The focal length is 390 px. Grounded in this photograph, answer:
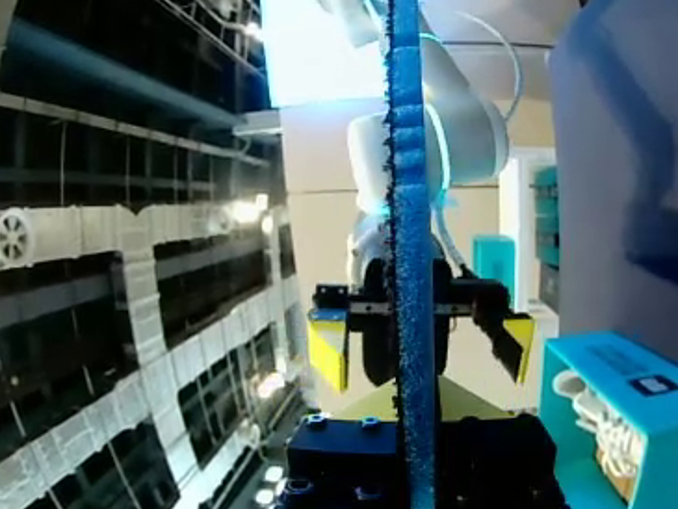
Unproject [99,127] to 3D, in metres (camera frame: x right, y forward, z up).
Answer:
(-3.110, 4.105, 1.478)

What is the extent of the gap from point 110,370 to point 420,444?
549.9cm

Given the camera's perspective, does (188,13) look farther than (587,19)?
Yes

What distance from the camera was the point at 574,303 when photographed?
2.511 ft

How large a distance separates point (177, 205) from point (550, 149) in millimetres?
5362

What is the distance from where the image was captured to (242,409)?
6.755 meters

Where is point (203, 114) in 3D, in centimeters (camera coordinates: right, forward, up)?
(-218.3, 558.4, 208.8)

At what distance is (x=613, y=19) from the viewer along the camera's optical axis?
1.474ft

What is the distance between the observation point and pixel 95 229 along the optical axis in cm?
416.7

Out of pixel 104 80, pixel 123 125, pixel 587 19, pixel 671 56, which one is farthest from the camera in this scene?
pixel 123 125

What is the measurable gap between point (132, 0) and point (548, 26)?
493.9 centimetres

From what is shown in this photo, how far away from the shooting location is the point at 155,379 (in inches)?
188.32

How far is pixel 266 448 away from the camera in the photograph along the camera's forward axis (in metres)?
7.299

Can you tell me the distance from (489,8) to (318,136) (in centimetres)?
124.0

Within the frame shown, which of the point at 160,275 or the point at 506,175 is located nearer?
the point at 506,175

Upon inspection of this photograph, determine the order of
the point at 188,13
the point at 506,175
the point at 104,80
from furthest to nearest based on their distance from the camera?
the point at 188,13 > the point at 104,80 > the point at 506,175

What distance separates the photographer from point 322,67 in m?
1.703

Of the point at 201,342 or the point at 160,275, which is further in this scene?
the point at 201,342

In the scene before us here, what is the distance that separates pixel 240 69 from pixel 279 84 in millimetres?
5361

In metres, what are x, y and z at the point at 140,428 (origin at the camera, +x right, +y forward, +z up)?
(-2.772, 4.434, -2.302)

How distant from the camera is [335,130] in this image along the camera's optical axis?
83.64 inches

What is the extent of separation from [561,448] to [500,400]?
208.0 cm

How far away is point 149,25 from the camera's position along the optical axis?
13.996 ft
